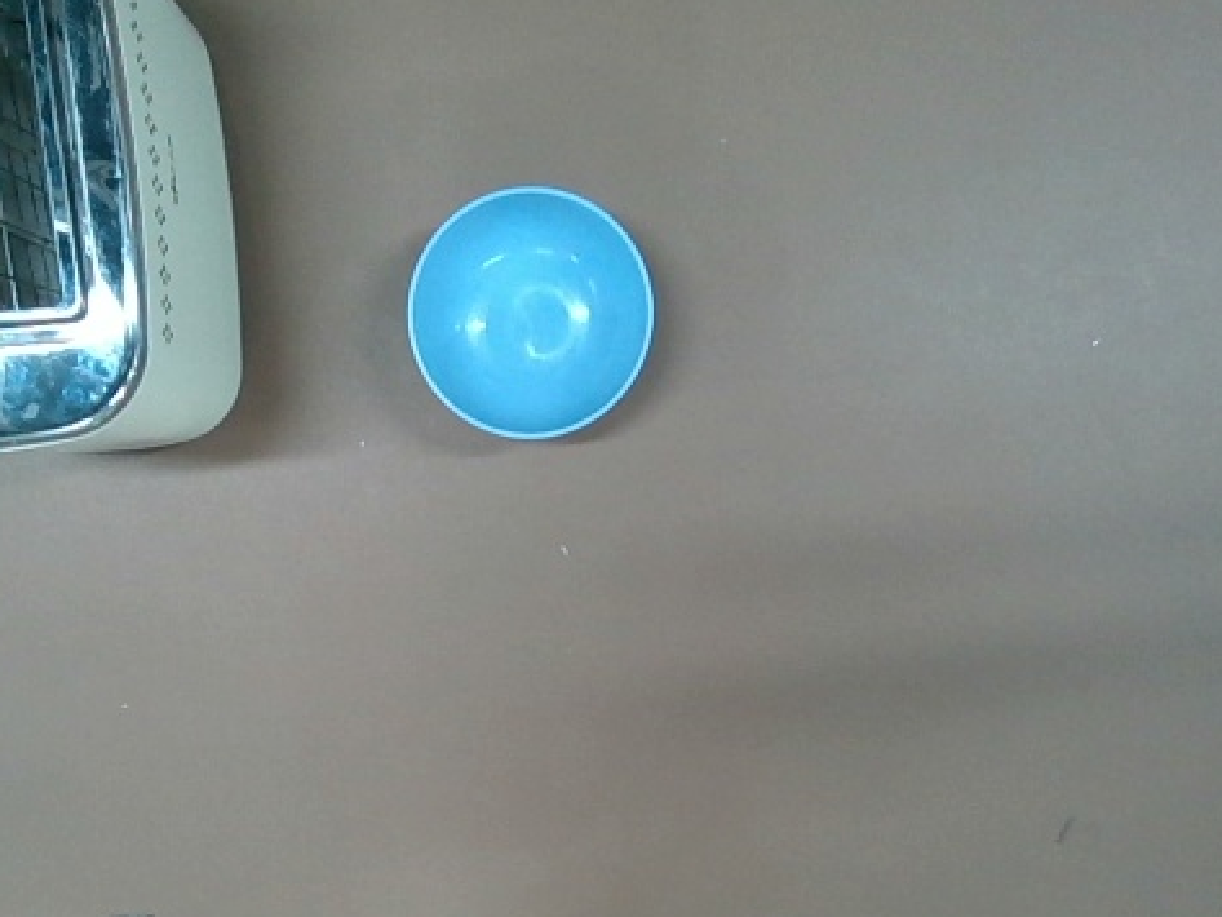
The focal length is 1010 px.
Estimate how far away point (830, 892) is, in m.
0.655
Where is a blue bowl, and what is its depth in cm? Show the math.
Location: (528, 308)
Edge pixels: (530, 187), (530, 437)
Apparent size = 437 - 187 = 250 px
True size ≈ 13.8 cm
Depth = focal length * true size / apparent size = 1010 * 13.8 / 250 = 55.8 cm
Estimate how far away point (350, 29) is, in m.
0.577
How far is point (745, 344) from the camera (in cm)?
60.3
